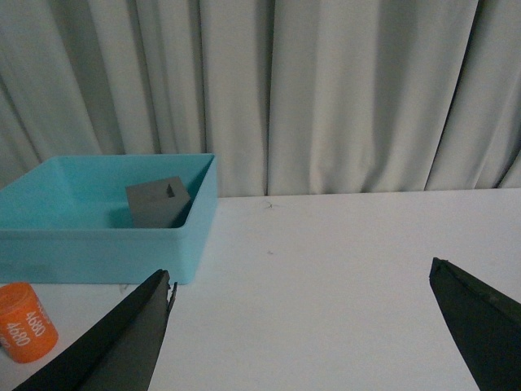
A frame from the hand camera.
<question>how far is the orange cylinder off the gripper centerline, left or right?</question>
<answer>left 0.255 m</answer>
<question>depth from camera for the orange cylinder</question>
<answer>0.340 m</answer>
